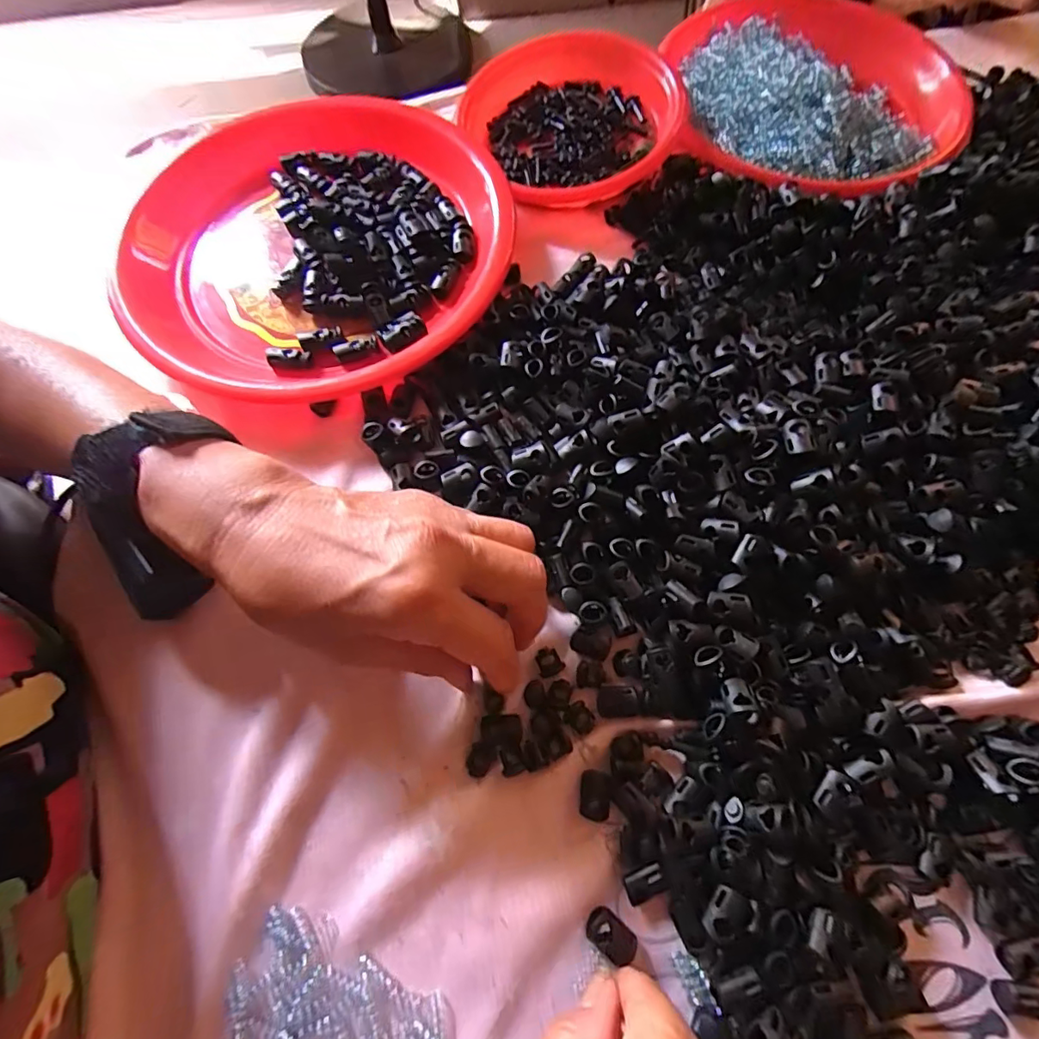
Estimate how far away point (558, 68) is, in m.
0.36
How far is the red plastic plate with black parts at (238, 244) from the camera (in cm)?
34.0
